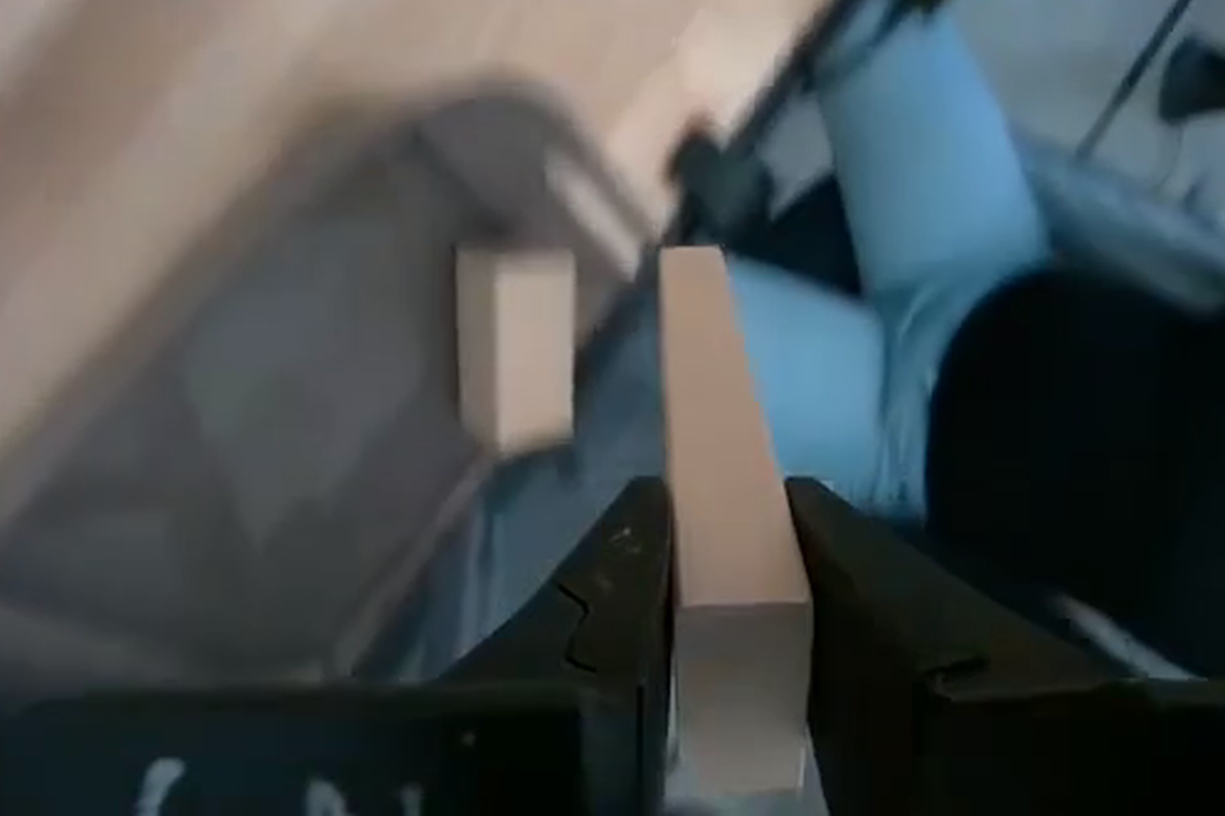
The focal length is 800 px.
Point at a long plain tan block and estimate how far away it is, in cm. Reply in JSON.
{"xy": [706, 398], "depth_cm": 11.8}
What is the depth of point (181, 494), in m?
0.239
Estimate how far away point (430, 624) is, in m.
0.271
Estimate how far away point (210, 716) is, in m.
0.035
